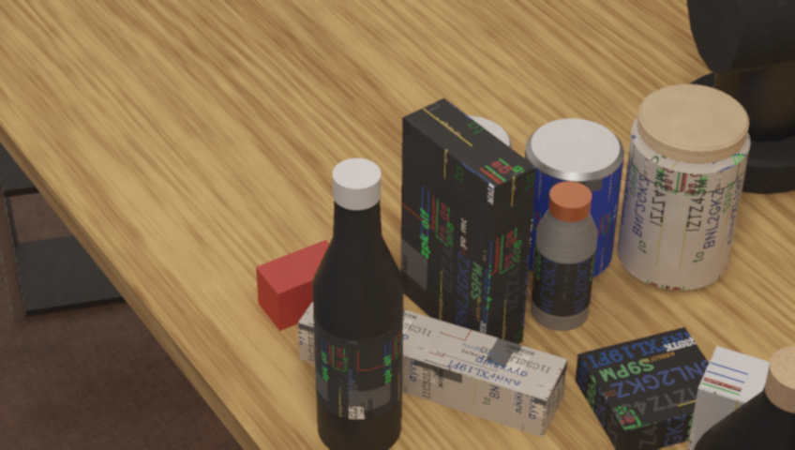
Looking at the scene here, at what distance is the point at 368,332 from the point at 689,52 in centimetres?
58.1

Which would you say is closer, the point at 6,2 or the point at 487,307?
the point at 487,307

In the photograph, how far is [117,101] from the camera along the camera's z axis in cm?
149.7

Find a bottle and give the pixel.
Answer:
[358,320]

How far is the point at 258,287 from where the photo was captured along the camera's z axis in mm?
1290

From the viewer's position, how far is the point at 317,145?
1452 mm

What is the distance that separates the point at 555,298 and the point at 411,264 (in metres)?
0.111

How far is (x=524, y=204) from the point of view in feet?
3.869

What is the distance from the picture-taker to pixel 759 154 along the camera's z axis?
1.391m

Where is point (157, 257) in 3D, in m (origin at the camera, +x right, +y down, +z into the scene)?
(-0.189, 0.025, 1.343)

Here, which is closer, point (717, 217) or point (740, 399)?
point (740, 399)

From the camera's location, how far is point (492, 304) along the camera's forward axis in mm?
1220

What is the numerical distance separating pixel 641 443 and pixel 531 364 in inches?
3.71

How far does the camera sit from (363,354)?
112.0cm

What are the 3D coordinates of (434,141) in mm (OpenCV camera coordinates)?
(26, -58, 1184)

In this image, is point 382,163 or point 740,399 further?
point 382,163

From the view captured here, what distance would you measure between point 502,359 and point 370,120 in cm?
34.5

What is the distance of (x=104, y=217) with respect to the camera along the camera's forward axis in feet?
4.526
